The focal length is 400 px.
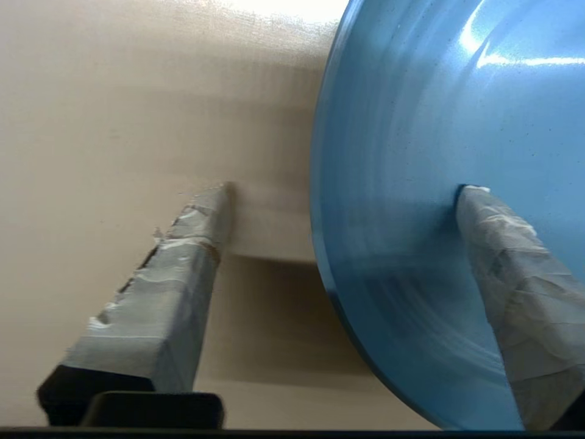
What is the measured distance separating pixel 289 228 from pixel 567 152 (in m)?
0.096

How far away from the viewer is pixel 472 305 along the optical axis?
135mm

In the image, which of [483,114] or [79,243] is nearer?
[483,114]

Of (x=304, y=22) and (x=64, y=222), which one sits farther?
(x=64, y=222)

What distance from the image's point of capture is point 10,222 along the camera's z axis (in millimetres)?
144

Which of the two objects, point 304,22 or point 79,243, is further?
point 79,243

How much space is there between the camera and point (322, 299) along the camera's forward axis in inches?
5.76

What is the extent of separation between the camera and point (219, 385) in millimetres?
164

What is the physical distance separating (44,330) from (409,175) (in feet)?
0.500

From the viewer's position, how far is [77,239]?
0.144m

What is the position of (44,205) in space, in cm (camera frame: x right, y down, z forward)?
(-8.6, -0.5, 14.0)

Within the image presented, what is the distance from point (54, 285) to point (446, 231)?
0.479 feet

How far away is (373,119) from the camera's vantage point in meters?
0.119

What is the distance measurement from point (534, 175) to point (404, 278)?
0.056m

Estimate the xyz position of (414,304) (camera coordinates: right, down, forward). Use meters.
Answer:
(0.041, 0.029, 0.131)

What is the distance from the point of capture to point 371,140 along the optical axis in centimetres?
12.1

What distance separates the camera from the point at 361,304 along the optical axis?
0.124m

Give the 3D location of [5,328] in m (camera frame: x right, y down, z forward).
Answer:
(-0.115, 0.044, 0.161)

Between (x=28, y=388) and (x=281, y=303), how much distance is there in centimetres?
11.9

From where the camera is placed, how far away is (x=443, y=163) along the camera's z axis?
0.128 metres

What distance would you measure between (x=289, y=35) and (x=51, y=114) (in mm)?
79
